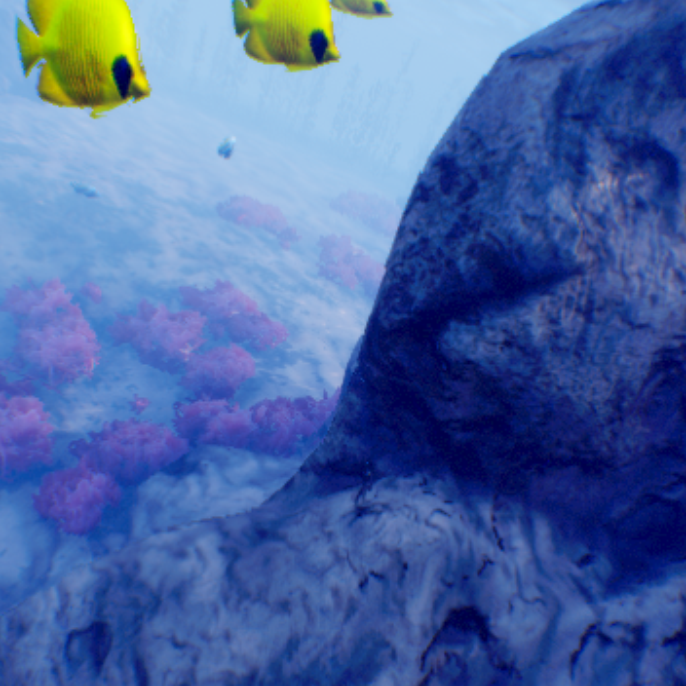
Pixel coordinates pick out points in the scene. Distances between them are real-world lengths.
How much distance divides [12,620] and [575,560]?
4.55 metres

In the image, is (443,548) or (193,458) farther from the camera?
(193,458)

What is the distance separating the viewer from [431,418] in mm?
4696

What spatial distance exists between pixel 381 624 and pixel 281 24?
373 cm

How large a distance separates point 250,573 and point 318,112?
8126cm

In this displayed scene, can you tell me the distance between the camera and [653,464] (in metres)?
4.87

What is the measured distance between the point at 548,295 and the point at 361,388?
6.38ft

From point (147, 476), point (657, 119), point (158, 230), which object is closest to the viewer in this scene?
point (657, 119)

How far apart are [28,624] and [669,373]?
5354mm

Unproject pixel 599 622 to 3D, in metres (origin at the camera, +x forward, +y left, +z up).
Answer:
(4.37, -1.83, -2.01)

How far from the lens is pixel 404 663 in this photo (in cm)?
405

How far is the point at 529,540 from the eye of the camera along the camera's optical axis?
15.3 ft

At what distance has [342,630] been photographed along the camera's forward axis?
416cm

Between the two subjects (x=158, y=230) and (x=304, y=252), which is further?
(x=304, y=252)

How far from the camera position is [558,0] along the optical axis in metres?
35.0

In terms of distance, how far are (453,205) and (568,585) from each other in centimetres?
291

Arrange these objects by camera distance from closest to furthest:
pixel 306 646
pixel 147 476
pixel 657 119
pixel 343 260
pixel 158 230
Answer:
pixel 306 646 < pixel 657 119 < pixel 147 476 < pixel 158 230 < pixel 343 260

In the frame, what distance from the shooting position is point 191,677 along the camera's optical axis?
4.28 metres

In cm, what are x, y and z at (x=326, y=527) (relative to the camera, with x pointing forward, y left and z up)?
(465, 13, -140)

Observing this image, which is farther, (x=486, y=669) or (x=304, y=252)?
(x=304, y=252)

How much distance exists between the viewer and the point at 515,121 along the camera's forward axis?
14.3ft

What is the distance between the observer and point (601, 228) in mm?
4371

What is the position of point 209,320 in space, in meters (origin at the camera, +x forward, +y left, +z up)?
(12.96, 2.78, 0.43)
